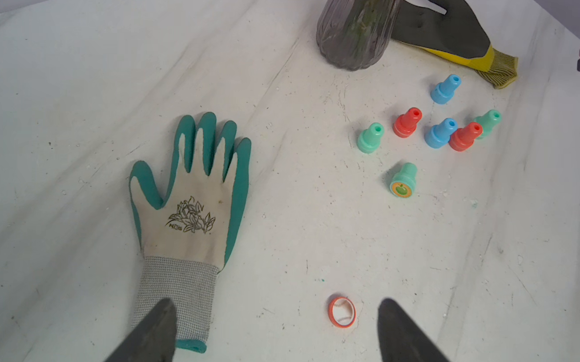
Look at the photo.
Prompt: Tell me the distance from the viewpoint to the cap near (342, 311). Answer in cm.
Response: around 31.3 centimeters

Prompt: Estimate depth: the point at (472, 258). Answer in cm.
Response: around 35.7 centimeters

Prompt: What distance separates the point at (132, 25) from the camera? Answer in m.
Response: around 0.400 meters

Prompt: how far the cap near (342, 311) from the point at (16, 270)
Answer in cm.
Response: around 31.5 centimeters

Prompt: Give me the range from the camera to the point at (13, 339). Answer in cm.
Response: around 27.2 centimeters

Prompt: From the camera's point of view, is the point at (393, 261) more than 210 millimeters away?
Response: yes

